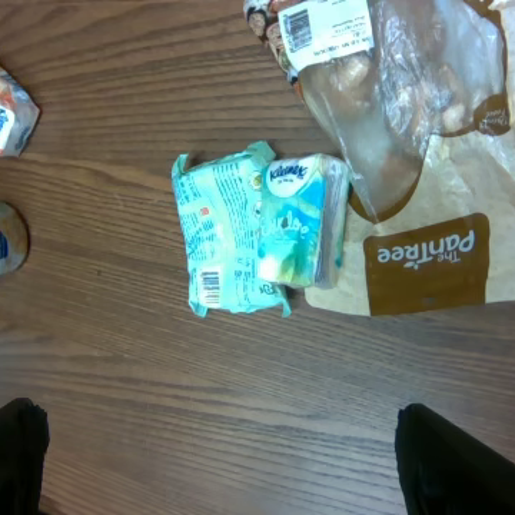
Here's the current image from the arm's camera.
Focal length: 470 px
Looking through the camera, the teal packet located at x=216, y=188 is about 30.4 centimetres away.
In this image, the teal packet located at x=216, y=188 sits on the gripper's left.
